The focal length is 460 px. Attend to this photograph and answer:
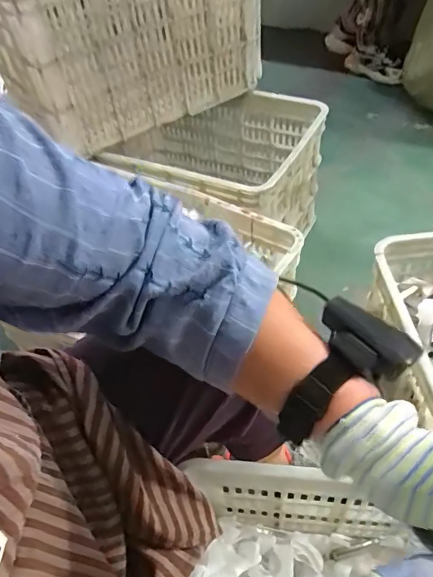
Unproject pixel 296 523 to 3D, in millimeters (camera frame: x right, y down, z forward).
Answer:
(113, 334, 596)

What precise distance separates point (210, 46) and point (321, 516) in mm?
939

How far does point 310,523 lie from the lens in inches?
23.27

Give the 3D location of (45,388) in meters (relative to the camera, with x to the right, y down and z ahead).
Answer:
(-0.159, 0.097, 0.424)

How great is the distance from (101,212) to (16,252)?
60 mm

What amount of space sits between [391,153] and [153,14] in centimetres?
76.8

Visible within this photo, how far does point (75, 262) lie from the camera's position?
0.957 feet

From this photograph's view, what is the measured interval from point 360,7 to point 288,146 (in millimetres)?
808

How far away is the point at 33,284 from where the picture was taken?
302 millimetres

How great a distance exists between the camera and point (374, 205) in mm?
1267

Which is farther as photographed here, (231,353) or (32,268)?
(231,353)

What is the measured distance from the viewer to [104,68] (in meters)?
0.949

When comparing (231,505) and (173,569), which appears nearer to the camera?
(173,569)

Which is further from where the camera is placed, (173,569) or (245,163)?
(245,163)

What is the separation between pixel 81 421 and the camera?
413mm

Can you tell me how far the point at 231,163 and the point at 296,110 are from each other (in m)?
0.252

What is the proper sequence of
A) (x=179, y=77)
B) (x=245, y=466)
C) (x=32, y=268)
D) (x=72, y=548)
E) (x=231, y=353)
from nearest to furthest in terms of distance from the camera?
(x=32, y=268) → (x=231, y=353) → (x=72, y=548) → (x=245, y=466) → (x=179, y=77)

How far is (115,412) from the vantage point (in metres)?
0.419

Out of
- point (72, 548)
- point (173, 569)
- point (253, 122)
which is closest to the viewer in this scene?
point (72, 548)

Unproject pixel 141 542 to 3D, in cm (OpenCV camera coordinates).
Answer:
(-7.9, 26.7, 44.0)

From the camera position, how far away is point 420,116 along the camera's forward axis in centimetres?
156.5

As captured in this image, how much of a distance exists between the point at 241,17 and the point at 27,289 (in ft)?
3.104

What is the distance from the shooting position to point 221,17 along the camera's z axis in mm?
1057
